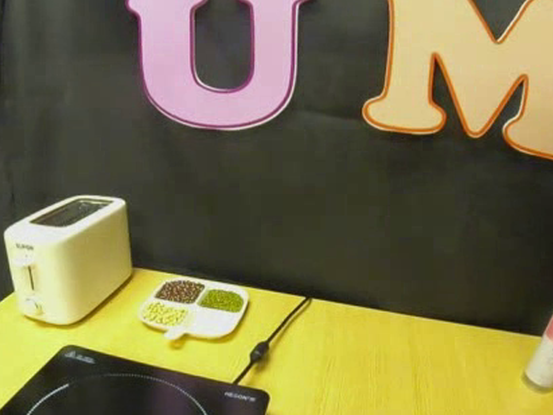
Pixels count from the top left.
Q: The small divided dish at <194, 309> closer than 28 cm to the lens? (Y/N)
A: N
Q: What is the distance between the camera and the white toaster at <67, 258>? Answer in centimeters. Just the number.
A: 53.3
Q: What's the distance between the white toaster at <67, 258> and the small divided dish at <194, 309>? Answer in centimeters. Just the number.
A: 20.9
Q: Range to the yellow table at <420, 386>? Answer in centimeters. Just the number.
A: 49.2
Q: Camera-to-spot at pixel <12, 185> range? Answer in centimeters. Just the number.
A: 73.1
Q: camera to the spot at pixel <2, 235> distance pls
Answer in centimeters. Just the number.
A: 73.1
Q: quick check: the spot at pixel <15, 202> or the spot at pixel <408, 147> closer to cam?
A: spot at pixel <408, 147>
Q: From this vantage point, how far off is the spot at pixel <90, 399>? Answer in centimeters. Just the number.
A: 35.6
